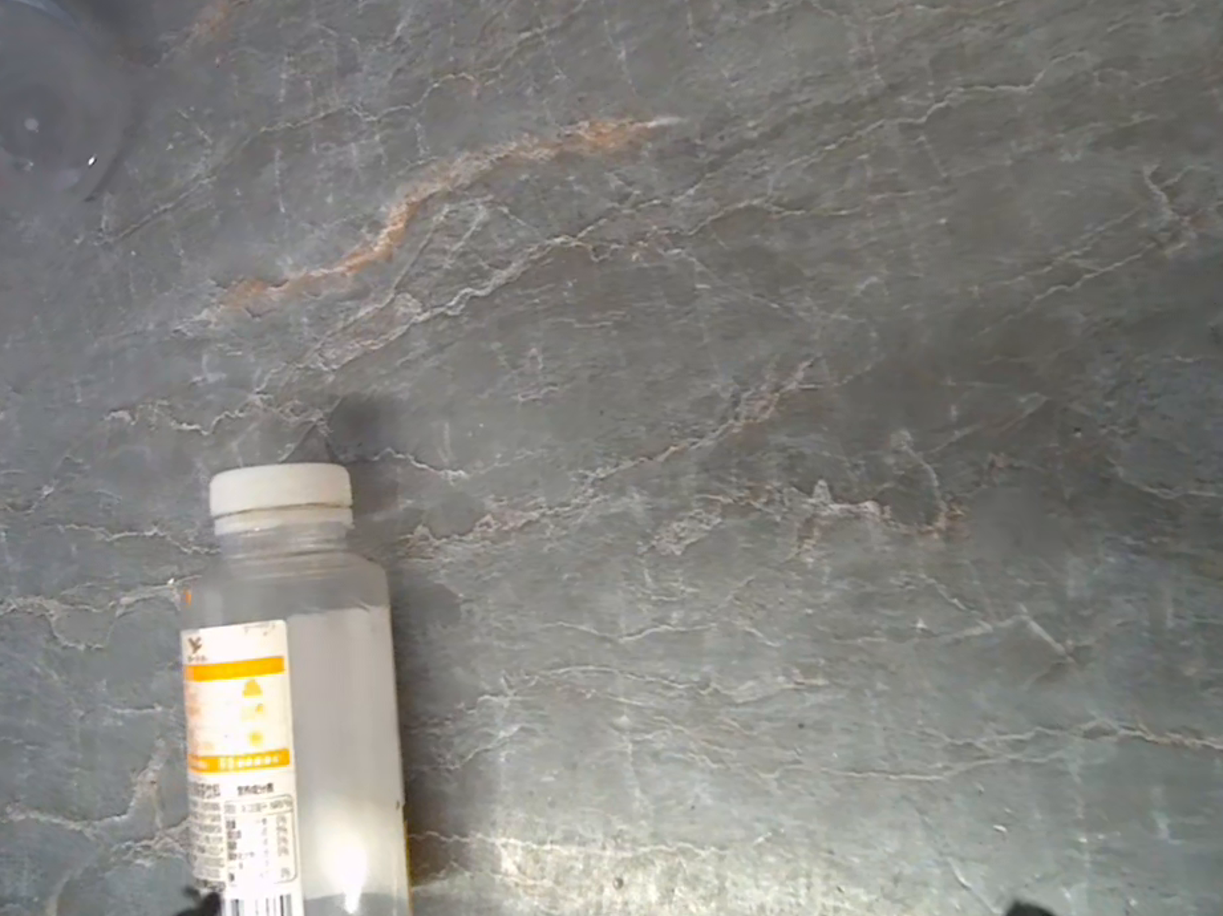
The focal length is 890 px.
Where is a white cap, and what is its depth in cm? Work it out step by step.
Position in the image: (307, 486)
Edges: (209, 496), (349, 484)
Apparent size = √((349 − 209)² + (496 − 484)²) = 141 px
Actual size ≈ 3.9 cm
Distance from the camera = focal length × actual size / apparent size = 890 × 3.9 / 141 = 24.6 cm
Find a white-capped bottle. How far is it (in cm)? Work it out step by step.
Position in the image: (298, 834)
Edges: (189, 776), (399, 762)
Apparent size = √((399 − 189)² + (776 − 762)²) = 210 px
Actual size ≈ 5.5 cm
Distance from the camera = focal length × actual size / apparent size = 890 × 5.5 / 210 = 23.3 cm
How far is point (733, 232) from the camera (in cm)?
26.2
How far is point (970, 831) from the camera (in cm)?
23.1
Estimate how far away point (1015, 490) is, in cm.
23.3
